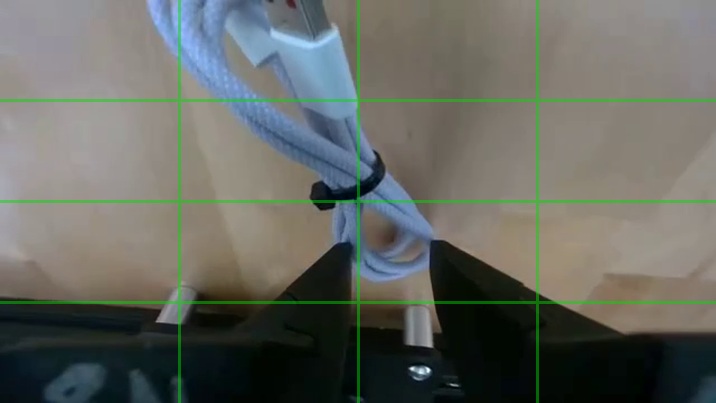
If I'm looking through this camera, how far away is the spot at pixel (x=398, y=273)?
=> 4.9 in
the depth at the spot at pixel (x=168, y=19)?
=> 2.7 in
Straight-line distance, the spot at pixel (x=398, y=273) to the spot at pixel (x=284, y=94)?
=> 2.7 in
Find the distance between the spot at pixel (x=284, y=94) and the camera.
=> 3.8 in
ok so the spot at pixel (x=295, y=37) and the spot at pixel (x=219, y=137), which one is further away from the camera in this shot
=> The spot at pixel (x=219, y=137)
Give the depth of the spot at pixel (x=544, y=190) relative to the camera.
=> 4.5 in
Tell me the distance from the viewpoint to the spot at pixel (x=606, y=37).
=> 3.2 in
